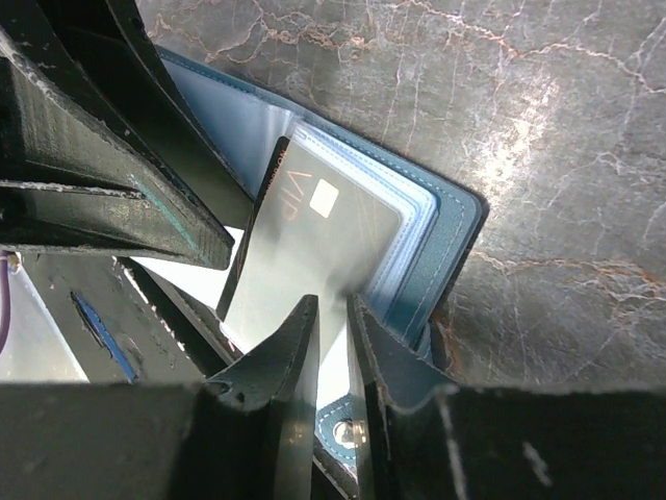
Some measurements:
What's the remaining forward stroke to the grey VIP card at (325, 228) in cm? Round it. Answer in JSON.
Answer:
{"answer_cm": 2}
